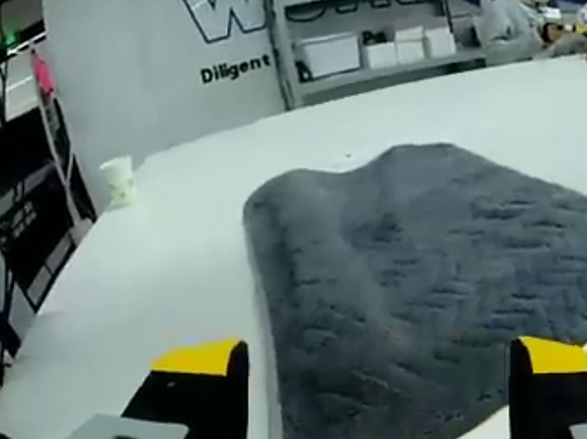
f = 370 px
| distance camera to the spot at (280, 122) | 100.2 cm |
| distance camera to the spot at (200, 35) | 240.3 cm |
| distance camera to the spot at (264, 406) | 20.9 cm |
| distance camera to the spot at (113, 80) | 231.6 cm |
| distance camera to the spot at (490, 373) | 16.6 cm |
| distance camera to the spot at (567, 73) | 83.9 cm |
